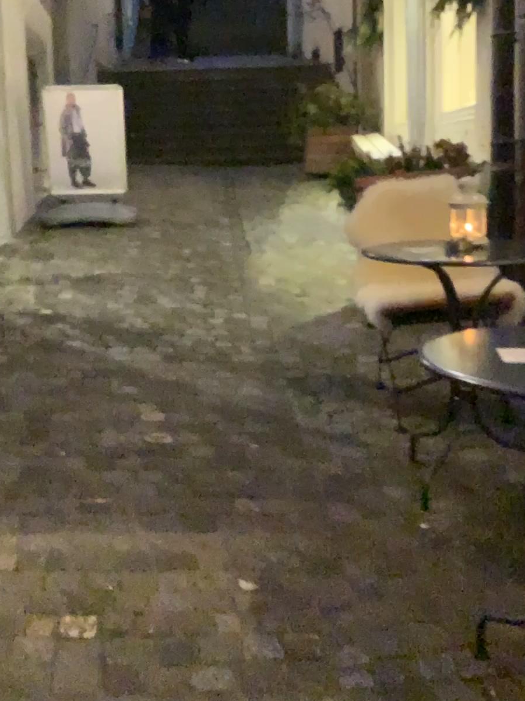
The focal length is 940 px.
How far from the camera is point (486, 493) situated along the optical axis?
2888 mm

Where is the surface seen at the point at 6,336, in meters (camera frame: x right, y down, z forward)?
(-1.23, -0.07, 4.45)

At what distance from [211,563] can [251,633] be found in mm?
323

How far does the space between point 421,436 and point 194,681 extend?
148 cm

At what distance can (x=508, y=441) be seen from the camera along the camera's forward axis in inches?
126

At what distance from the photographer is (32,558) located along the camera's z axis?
8.23 ft

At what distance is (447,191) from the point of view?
3526mm

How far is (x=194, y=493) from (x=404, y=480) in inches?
26.2

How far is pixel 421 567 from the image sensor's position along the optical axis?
8.25 ft

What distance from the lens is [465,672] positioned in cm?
209

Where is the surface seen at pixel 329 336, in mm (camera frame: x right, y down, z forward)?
(325, -72, 4550)

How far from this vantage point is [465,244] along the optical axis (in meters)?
3.06

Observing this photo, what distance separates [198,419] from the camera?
11.6ft

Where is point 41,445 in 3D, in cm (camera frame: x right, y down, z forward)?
(-76, 32, 321)

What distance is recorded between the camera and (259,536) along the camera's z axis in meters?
2.68
